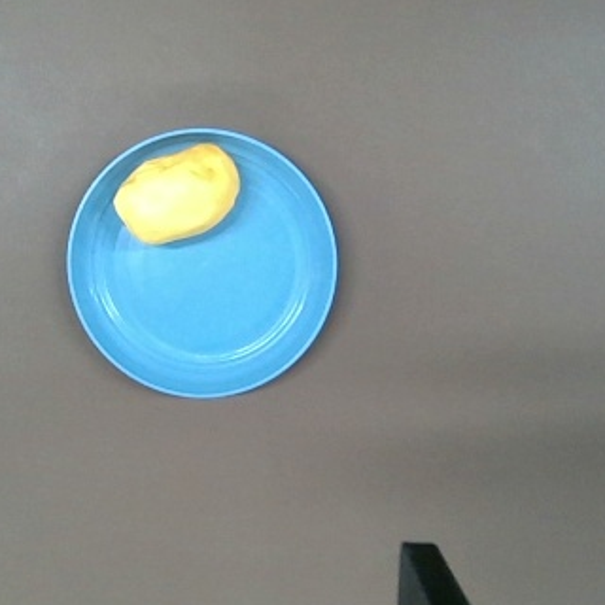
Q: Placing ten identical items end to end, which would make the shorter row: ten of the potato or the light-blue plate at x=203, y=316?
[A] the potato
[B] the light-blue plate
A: [A] the potato
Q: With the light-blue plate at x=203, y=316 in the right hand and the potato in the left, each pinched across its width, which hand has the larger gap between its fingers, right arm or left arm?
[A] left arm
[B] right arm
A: [B] right arm
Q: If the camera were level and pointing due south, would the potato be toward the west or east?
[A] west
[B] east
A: [B] east
